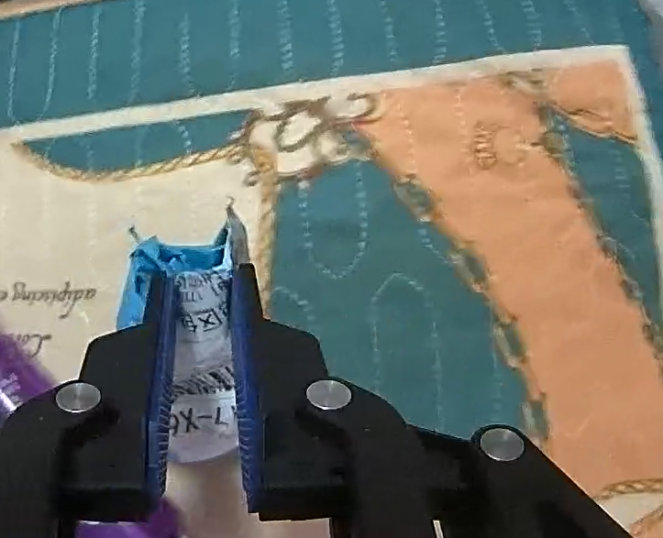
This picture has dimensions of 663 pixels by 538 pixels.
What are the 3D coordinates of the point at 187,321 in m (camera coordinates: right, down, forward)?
(-0.032, 0.012, 0.124)

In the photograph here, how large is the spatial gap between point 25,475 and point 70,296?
0.14m

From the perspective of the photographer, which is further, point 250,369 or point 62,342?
point 62,342

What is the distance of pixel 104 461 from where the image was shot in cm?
7.0

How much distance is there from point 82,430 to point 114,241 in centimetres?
12.6

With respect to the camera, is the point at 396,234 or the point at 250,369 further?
the point at 396,234

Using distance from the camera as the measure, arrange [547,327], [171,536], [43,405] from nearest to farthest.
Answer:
[43,405], [171,536], [547,327]

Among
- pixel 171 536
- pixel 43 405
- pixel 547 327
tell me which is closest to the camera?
pixel 43 405

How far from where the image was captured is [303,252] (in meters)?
0.18

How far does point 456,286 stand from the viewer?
0.598ft

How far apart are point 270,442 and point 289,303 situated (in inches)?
4.17

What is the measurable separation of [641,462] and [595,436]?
23 mm

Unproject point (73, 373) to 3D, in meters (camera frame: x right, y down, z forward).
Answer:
(-0.087, 0.040, 0.181)

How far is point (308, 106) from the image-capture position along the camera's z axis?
190mm

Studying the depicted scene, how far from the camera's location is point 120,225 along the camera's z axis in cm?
18.7

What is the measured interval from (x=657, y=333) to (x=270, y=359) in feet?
0.49

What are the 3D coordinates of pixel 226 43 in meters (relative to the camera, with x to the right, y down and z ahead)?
(-0.037, -0.082, 0.193)

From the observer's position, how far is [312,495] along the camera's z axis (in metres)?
0.07

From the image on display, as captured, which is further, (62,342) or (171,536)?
(62,342)

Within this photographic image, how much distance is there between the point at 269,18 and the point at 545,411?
17.0 centimetres

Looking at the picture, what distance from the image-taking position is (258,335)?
0.10 meters

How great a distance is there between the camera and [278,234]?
18.6 centimetres

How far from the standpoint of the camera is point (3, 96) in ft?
0.63
